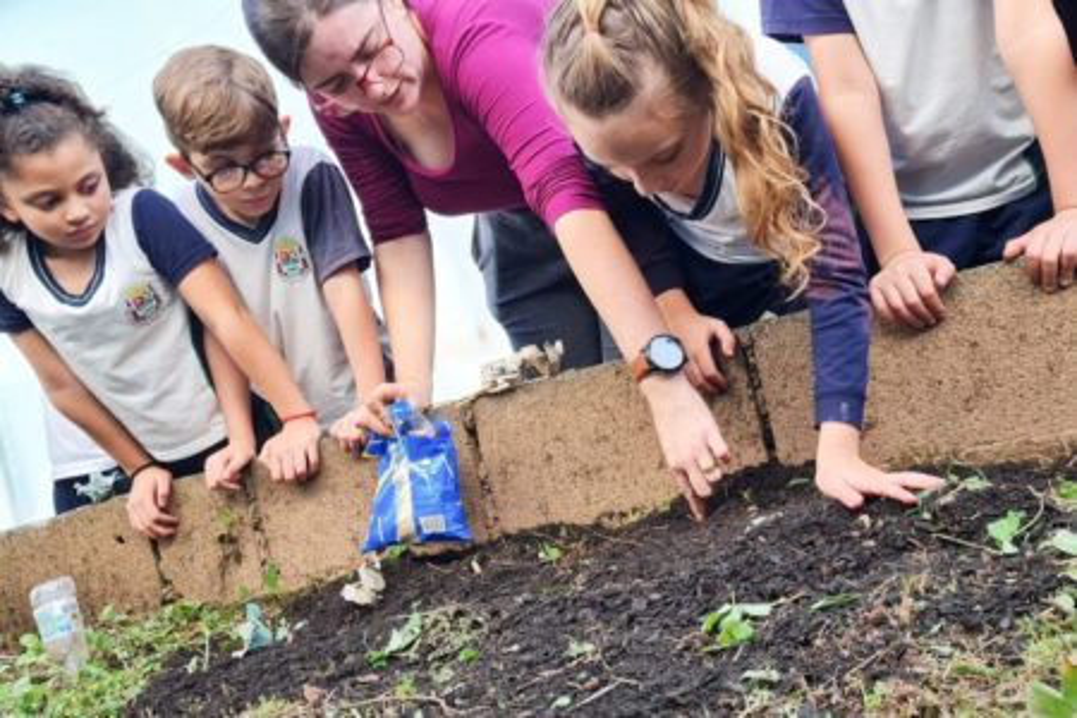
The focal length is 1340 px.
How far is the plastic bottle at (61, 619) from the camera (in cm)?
325.4
